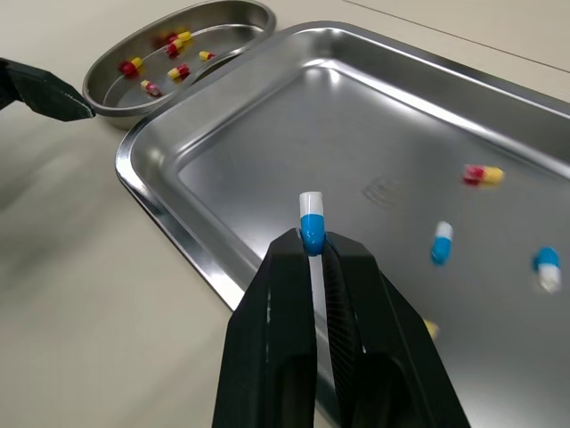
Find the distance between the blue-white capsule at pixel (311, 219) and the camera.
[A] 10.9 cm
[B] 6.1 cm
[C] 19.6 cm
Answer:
[A] 10.9 cm
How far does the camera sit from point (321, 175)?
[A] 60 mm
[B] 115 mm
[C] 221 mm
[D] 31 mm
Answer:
[C] 221 mm
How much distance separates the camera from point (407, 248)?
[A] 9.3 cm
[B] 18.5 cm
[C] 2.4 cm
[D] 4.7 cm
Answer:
[B] 18.5 cm
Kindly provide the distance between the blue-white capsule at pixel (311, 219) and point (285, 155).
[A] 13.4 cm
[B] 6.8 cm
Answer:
[A] 13.4 cm
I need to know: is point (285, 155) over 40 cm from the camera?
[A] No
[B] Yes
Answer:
[A] No
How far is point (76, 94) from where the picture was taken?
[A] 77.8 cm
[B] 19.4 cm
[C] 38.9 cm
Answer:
[B] 19.4 cm
